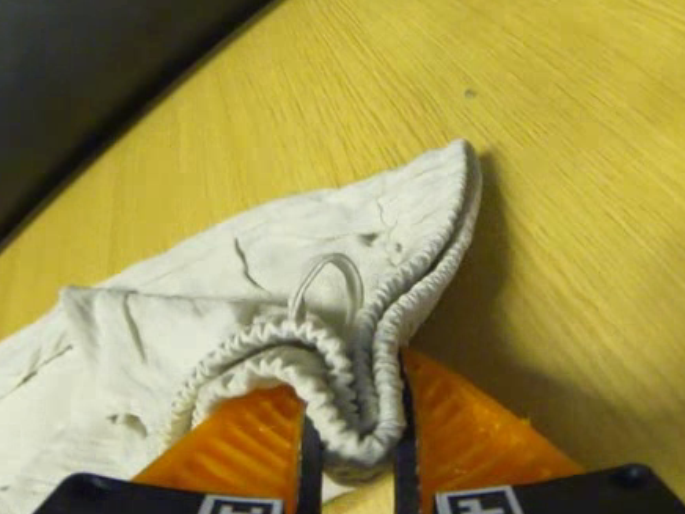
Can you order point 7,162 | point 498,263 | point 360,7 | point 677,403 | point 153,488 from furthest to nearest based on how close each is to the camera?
point 7,162
point 360,7
point 498,263
point 677,403
point 153,488

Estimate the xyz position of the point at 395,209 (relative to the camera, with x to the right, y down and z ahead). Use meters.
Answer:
(0.021, -0.021, 0.200)

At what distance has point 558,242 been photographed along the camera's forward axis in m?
0.174

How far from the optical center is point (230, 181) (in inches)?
11.96

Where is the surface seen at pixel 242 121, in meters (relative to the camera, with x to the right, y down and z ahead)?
(-0.068, -0.102, 0.328)

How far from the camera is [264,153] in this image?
29.8 cm

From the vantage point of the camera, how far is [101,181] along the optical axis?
1.374ft

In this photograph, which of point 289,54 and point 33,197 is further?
point 33,197

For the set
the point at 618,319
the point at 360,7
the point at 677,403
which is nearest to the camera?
the point at 677,403

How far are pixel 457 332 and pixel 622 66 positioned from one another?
0.147 m

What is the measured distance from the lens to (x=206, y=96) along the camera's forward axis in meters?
0.380

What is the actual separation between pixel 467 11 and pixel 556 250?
0.587 ft

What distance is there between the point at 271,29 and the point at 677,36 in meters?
0.318

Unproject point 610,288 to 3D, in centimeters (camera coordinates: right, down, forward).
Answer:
(8.9, 1.6, 15.6)

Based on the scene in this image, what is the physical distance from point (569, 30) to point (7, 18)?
0.445 m

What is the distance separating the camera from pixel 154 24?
38.9 cm

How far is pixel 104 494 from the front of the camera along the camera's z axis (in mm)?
75

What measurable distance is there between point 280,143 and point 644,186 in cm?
20.4

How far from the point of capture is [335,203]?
0.220 metres

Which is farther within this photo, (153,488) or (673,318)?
(673,318)

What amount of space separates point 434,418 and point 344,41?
0.284 metres

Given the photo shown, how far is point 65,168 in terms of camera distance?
18.87 inches

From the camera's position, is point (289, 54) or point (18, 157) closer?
point (289, 54)
